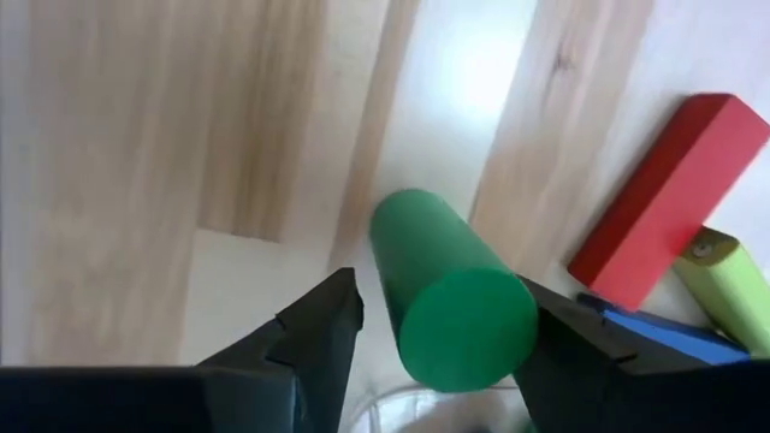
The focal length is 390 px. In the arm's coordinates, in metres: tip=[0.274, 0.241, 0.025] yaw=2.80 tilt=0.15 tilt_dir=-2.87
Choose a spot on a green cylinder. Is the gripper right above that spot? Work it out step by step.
Green cylinder: at (448, 289)
Where the gripper would land: (430, 284)
Gap right in the picture: about -0.004 m
Gap up in the picture: about 0.014 m
Picture right, in the arm's axes = (cos(yaw), sin(yaw)) = (cos(2.80), sin(2.80)) = (-0.942, 0.335)
Picture up, in the arm's axes = (-sin(yaw), cos(yaw)) = (-0.335, -0.942)
Move = gap right * picture right + gap up * picture up = -0.004 * (-0.942, 0.335) + 0.014 * (-0.335, -0.942) = (-0.001, -0.015) m
Goal = tip + move = (0.274, 0.241) + (-0.001, -0.015) = (0.273, 0.226) m
Distance to move = sqrt((-0.001)^2 + (-0.015)^2) = 0.015 m
Lined up (within 0.02 m)? 0.015 < 0.02, so yes
